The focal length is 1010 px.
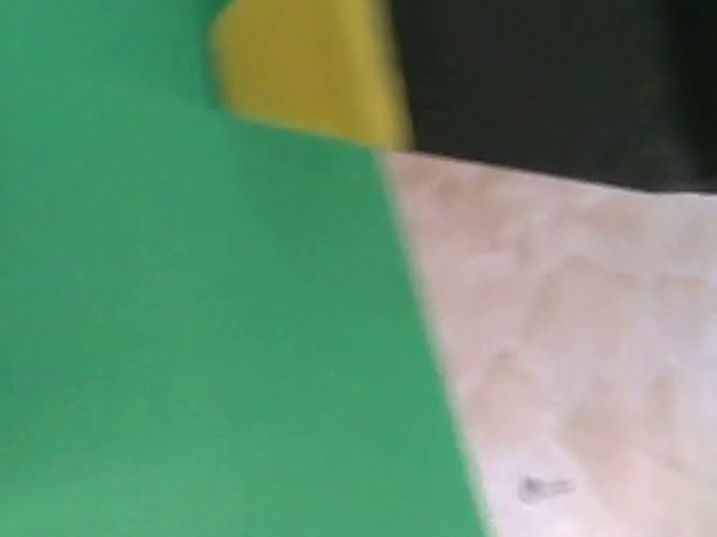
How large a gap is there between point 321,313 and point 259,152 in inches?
1.32

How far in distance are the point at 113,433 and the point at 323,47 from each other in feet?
0.257

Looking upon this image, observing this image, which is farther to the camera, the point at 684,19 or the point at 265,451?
the point at 265,451

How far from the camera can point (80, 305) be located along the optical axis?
0.551ft

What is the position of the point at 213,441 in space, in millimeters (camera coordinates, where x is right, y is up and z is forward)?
(-26, -31, 180)

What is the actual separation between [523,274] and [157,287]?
9.2 cm

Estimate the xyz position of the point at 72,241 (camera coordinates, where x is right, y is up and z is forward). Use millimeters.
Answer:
(-49, 5, 169)

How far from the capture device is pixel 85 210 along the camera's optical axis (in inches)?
6.74

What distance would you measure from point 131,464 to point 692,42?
108mm

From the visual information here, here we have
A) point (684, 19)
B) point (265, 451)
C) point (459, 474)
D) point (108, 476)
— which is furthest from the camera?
point (459, 474)

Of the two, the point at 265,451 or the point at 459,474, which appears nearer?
the point at 265,451

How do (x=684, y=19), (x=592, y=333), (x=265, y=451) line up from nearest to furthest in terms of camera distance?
(x=684, y=19) → (x=265, y=451) → (x=592, y=333)

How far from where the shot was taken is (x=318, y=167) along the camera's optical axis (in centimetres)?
20.4

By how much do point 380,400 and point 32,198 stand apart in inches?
3.18

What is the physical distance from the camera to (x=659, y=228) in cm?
26.7

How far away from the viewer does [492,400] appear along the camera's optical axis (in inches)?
8.79

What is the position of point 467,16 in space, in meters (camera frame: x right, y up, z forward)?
(0.012, 0.028, 0.118)

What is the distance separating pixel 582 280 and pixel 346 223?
6.8 centimetres

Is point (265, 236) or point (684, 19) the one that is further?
point (265, 236)

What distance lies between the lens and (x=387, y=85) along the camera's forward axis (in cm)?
12.2

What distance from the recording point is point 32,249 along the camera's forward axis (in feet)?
0.537

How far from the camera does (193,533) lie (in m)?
0.175

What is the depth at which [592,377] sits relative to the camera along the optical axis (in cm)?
24.4
